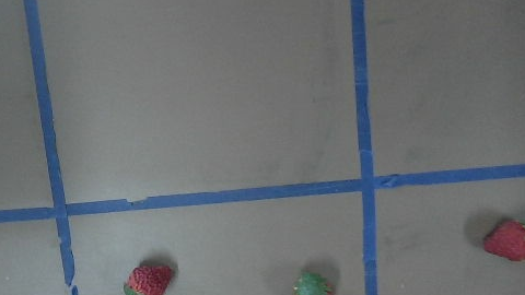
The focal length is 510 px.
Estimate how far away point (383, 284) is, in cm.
41.1
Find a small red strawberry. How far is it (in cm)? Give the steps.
Location: (512, 240)
Edge pixels: (509, 220), (509, 258)
Size in pixels = 258 − 220 = 38 px
Physical size ≈ 2.9 cm
Depth = focal length × physical size / size in pixels = 510 × 2.9 / 38 = 38.9 cm
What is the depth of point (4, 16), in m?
0.379
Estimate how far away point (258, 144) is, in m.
0.392
